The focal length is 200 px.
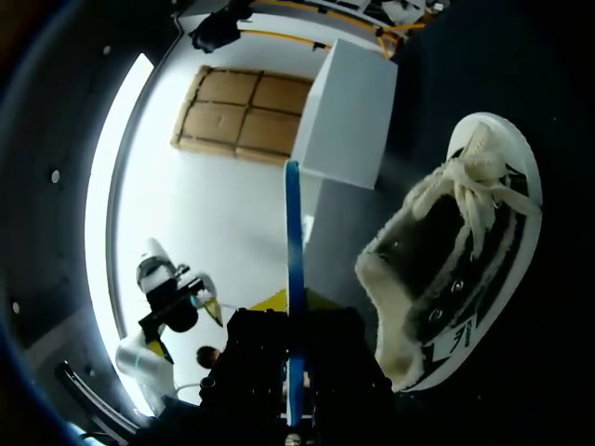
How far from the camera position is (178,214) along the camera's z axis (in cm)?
146.5

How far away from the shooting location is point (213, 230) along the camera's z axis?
4.996 ft

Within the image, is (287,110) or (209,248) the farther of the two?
(209,248)

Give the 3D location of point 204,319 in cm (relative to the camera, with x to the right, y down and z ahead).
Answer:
(-86.1, 92.4, 152.8)

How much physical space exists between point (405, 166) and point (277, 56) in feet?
6.104

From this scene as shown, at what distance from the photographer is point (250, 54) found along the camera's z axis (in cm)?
133.7

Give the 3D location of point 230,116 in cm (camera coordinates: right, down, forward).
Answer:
(-52.2, -80.8, 131.9)

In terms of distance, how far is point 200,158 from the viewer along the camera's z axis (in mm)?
1438

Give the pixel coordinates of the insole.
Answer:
(292, 259)

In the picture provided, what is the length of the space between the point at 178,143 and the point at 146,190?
1.831 feet

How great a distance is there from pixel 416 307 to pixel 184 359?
8.063ft

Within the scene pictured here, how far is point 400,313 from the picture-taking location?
0.088m

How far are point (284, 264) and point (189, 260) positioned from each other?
85.2 centimetres

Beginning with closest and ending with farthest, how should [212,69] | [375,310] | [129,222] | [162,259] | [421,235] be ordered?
[421,235]
[375,310]
[162,259]
[212,69]
[129,222]

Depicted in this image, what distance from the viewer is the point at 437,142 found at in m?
0.190

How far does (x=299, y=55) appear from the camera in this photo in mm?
1372

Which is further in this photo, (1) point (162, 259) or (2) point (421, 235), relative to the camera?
(1) point (162, 259)

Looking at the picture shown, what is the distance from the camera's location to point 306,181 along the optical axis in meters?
1.554
